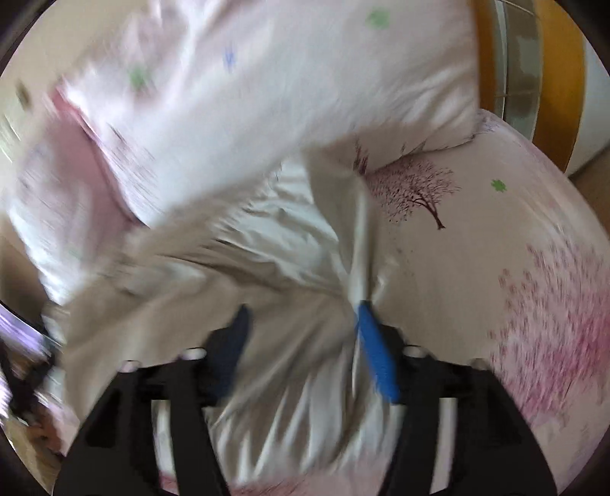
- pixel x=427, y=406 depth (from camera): 0.047m
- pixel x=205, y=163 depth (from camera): 0.230m
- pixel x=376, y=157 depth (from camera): 0.259m
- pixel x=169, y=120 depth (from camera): 0.197m
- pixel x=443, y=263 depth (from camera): 0.192m
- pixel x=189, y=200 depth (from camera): 0.259m
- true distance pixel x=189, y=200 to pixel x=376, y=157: 0.232m
